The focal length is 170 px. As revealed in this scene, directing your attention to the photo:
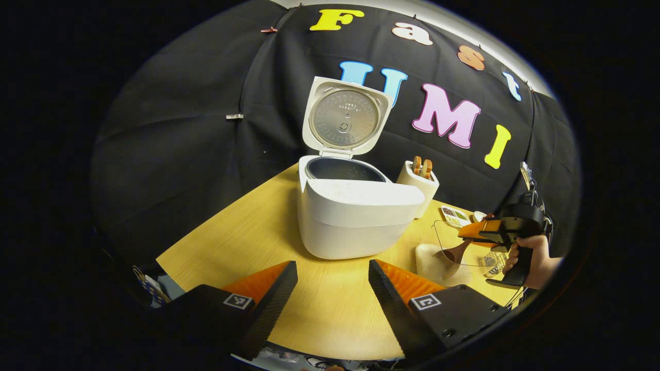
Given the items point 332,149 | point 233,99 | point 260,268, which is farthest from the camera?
point 233,99

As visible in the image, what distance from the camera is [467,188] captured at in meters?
0.68

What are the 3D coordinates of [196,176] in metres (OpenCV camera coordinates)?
(-0.651, -0.068, 0.590)

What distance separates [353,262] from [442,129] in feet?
2.45

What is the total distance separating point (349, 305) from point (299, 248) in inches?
7.01

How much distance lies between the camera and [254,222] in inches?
14.77

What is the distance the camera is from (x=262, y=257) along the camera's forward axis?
11.37 inches

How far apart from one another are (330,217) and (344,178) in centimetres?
26.4

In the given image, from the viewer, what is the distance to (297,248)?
0.34 metres

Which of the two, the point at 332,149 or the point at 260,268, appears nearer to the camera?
the point at 260,268

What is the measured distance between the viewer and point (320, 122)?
0.41 metres

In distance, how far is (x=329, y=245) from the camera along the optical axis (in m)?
0.28

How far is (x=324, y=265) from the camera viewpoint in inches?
12.09

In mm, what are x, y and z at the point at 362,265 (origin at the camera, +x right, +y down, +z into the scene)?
(66, 188, 321)

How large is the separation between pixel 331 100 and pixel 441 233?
0.59 meters

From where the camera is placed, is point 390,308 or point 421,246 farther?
point 421,246

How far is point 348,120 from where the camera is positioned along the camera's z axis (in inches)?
16.62

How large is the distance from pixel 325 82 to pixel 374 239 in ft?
1.37

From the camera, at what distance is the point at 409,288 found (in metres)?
0.09

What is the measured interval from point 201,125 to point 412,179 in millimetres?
890

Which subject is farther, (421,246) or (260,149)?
(260,149)

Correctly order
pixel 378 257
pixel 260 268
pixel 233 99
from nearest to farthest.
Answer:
pixel 260 268
pixel 378 257
pixel 233 99

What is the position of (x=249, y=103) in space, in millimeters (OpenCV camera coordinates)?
(-437, -507, 675)
